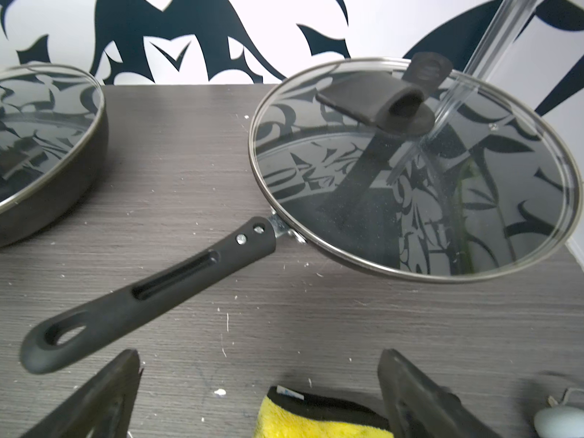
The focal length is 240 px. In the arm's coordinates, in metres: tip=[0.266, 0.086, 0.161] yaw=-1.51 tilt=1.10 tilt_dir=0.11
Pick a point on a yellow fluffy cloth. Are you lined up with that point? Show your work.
Yellow fluffy cloth: at (312, 415)
Where the gripper would land if lowered straight down: (281, 389)
Offset right in the picture ≈ 0.024 m
Offset up in the picture ≈ -0.016 m
Picture right, in the arm's axes = (cos(yaw), sin(yaw)) = (cos(-1.51), sin(-1.51)) = (0.061, -0.998)
Picture up, in the arm's axes = (-sin(yaw), cos(yaw)) = (0.998, 0.061)
Move = offset right × picture right + offset up × picture up = 0.024 × (0.061, -0.998) + (-0.016) × (0.998, 0.061) = (-0.015, -0.025) m
Goal = tip + move = (0.266, 0.086) + (-0.015, -0.025) = (0.251, 0.061) m
Length of the move = √((-0.015)² + (-0.025)²) = 0.029 m
Lined up (within 0.02 m)? 0.029 ≥ 0.02, so no
